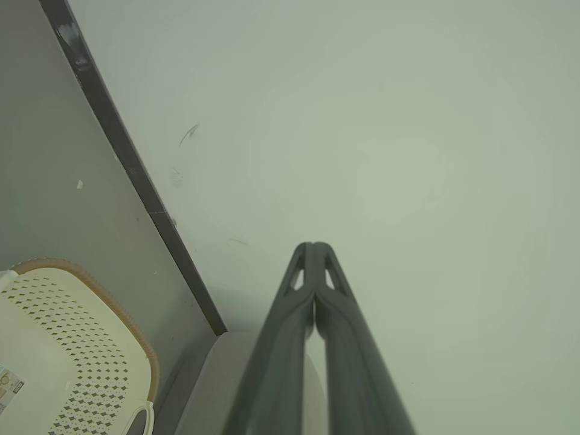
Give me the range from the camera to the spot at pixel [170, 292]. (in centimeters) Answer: Its depth is about 73.4 centimeters.
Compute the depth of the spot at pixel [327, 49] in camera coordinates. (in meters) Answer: About 0.435 meters from the camera.
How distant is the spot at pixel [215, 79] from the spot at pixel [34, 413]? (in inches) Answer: Close to 22.3 inches.
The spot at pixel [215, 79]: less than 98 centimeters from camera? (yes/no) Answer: Yes
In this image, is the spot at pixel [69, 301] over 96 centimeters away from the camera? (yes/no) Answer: No
